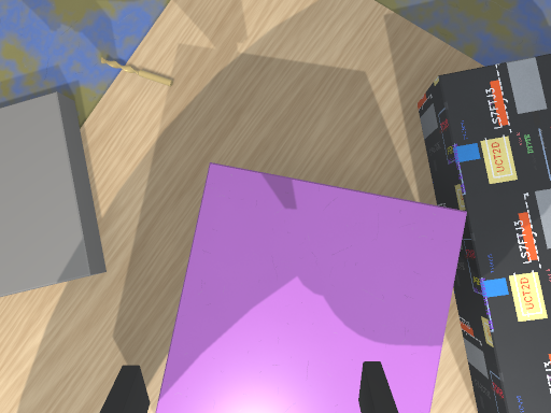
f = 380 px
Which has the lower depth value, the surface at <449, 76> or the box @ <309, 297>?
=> the box @ <309, 297>
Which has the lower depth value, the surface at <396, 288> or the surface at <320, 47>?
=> the surface at <396, 288>
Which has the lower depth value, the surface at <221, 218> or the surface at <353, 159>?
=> the surface at <221, 218>
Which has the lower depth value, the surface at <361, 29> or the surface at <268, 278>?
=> the surface at <268, 278>
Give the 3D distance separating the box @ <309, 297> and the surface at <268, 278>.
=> ~2.1 cm
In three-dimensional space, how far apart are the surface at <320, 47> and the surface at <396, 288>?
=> ~17.6 cm
